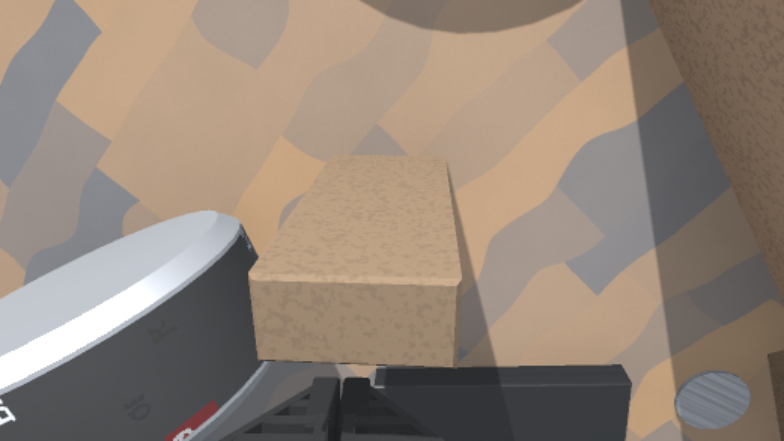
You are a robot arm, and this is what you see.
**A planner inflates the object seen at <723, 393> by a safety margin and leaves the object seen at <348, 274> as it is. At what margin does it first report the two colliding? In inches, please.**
Roughly 3.9 inches

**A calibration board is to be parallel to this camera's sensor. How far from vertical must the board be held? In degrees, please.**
Roughly 69°

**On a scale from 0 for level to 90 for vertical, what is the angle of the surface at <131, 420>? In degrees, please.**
Roughly 40°

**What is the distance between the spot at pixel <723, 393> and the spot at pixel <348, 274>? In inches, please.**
Roughly 6.0 inches

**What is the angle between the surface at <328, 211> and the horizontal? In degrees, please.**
Roughly 90°

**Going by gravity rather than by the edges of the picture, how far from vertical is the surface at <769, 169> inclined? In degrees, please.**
Roughly 0°

